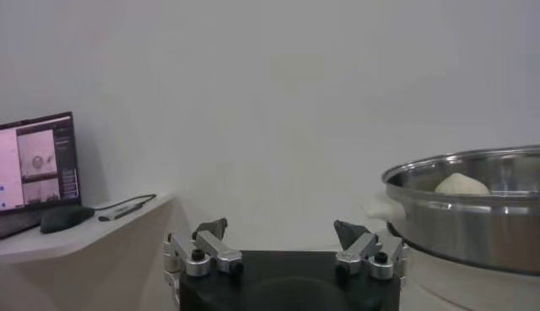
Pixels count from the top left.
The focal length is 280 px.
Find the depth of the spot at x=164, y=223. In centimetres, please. Looks like 75.8 centimetres.
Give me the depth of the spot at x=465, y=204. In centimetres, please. 27.4 centimetres, roughly.
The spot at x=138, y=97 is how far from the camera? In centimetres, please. 73.8 centimetres or so.
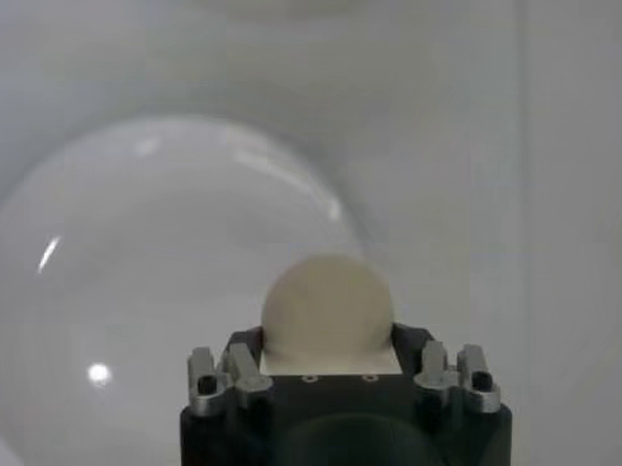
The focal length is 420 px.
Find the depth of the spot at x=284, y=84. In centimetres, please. Looks like 38.9 centimetres.
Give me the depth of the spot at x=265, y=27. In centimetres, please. 38.4 centimetres, roughly.
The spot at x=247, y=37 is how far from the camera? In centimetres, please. 37.9 centimetres or so.
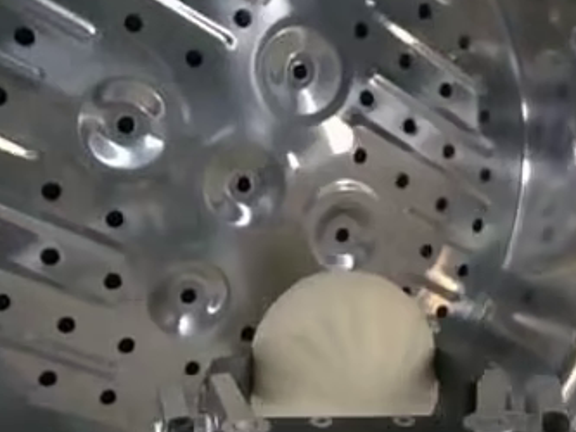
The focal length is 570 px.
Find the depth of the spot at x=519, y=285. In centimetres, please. Looks like 26.9 centimetres.
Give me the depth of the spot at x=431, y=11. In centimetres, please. 25.0 centimetres, roughly.
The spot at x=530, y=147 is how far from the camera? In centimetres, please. 27.1 centimetres or so.
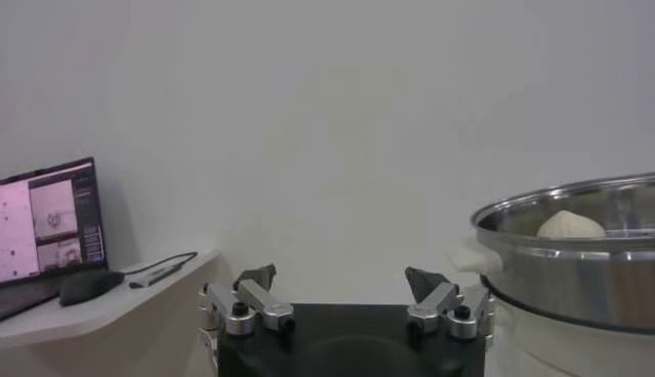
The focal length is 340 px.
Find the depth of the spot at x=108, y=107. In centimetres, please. Looks like 76.5 centimetres.
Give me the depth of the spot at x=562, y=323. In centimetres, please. 29.2 centimetres, roughly.
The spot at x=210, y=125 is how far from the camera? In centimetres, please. 73.1 centimetres or so.
